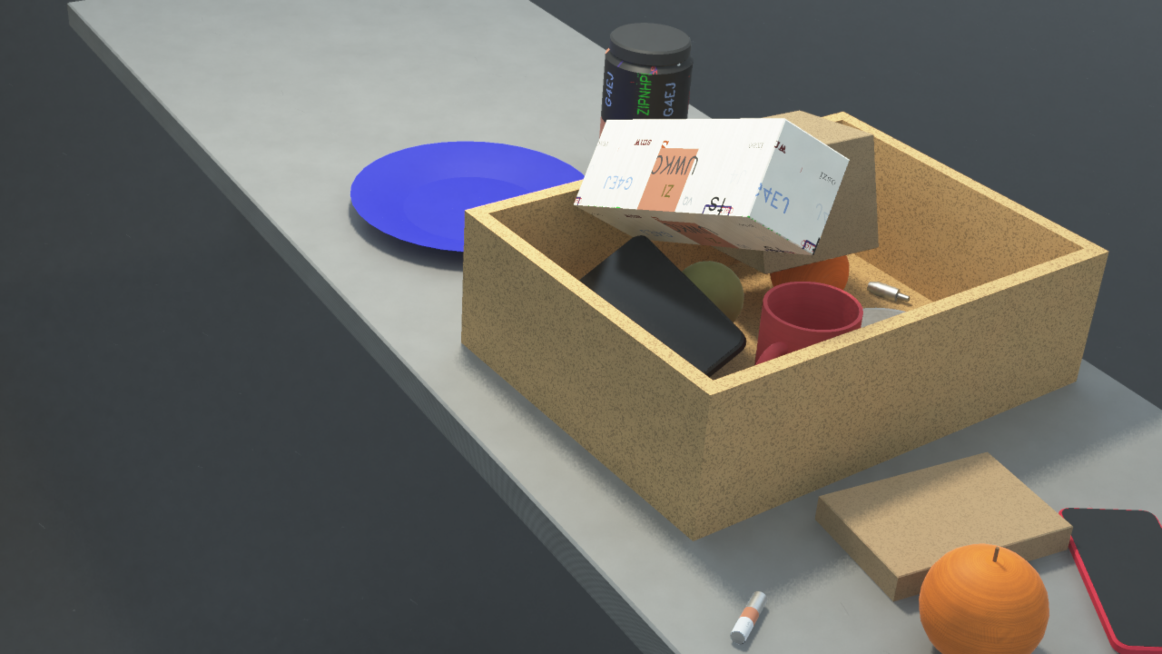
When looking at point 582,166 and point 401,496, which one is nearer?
point 582,166

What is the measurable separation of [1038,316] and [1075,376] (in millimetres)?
102

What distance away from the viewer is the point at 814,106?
11.364 feet

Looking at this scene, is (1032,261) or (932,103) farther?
(932,103)

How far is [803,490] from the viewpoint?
1199 mm

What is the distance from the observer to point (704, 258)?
4.790 feet

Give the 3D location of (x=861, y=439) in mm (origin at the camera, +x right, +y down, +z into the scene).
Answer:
(203, 81, 1213)

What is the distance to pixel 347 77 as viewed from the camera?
1.80 m

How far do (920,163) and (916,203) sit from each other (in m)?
0.04

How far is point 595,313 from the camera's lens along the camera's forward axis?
3.855ft

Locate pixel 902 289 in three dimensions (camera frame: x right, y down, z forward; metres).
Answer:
(0.282, -0.033, 1.467)

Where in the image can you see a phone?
(666,304)

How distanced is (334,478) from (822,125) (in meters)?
1.12

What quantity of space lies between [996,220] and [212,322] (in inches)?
60.22

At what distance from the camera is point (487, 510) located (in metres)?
2.23

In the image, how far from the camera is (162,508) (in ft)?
7.18

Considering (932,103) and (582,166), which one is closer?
(582,166)

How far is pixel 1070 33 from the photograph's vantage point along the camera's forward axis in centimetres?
393.1
